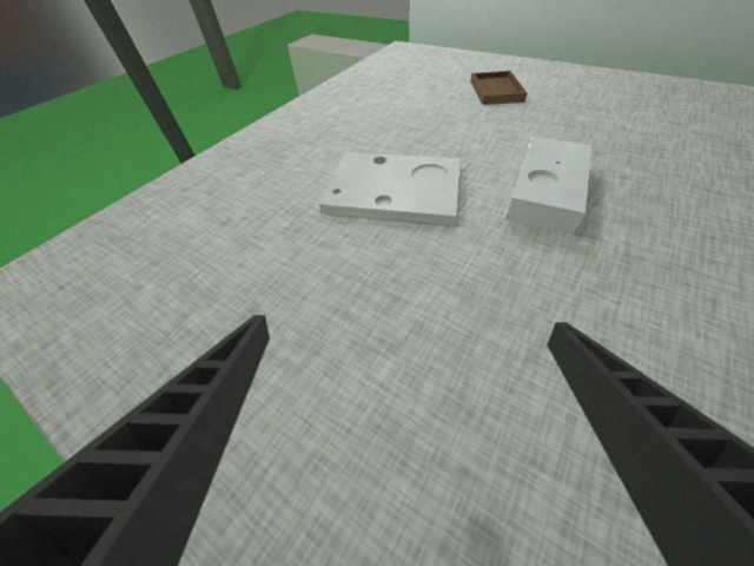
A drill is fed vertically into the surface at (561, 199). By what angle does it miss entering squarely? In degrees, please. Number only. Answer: 0
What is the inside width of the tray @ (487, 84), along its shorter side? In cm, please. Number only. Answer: 5.1
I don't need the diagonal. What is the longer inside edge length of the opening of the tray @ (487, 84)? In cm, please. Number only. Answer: 7.8
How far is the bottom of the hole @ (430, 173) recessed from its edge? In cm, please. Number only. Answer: 0.4
